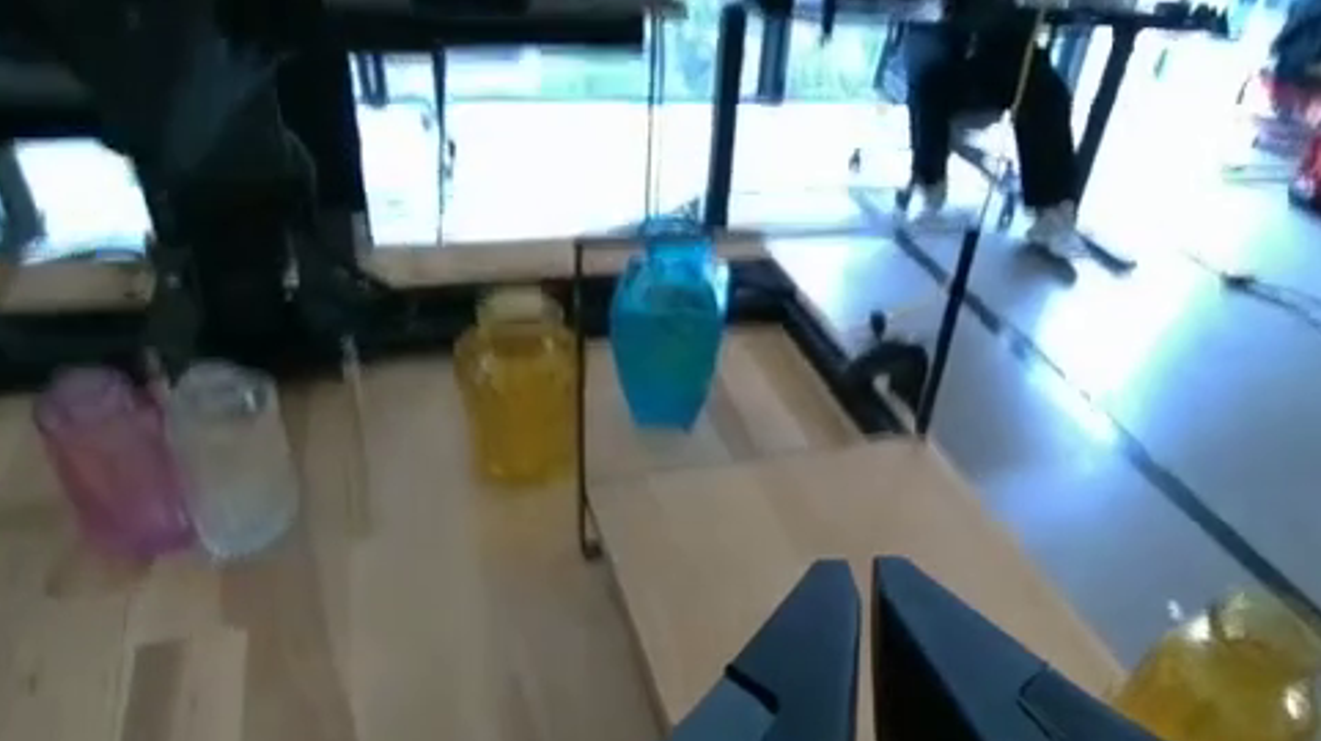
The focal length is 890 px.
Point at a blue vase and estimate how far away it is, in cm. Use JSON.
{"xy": [671, 295], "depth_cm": 52.9}
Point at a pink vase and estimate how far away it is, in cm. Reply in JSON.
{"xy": [97, 418], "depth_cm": 41.2}
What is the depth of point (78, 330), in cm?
56.3
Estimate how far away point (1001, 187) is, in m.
3.257
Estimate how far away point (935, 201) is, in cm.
332.5
